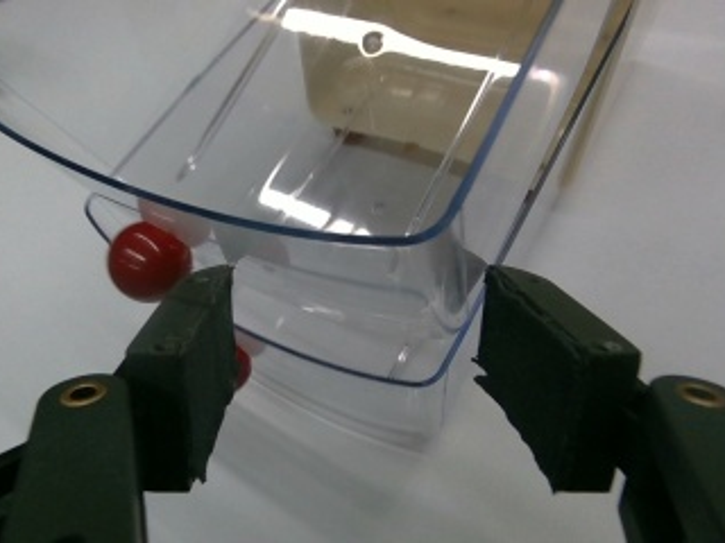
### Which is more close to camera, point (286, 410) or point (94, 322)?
point (286, 410)

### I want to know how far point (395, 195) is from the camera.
235 mm

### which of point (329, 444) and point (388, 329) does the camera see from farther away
point (388, 329)

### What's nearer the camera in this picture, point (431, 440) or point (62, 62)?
point (431, 440)

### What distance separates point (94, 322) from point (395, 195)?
146 mm

